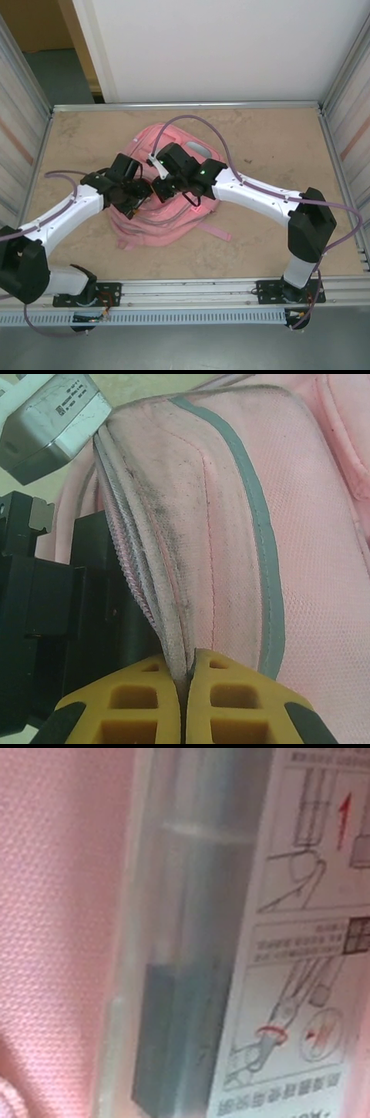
**Question:** The spot at [269, 985] — depth (metres)? Reply in plain English.
**Answer:** Roughly 0.090m from the viewpoint.

**Question:** Estimate how far from the lens the spot at [119, 1113] is. Answer in metres. Reply in plain English.
**Answer:** Depth: 0.097m.

**Question:** What's the depth to the spot at [65, 1017] (metres)? Reply in plain English.
**Answer:** That's 0.095m.

**Question:** What's the camera depth reading for the spot at [109, 764] (metres)? Reply in plain English.
**Answer:** It's roughly 0.087m from the lens.

**Question:** How far back from the lens is the spot at [316, 991] (metres)? Reply in plain English.
**Answer:** 0.095m, roughly.

**Question:** does the camera sit more than 0.04m from the spot at [335, 912]
Answer yes or no.
**Answer:** Yes.

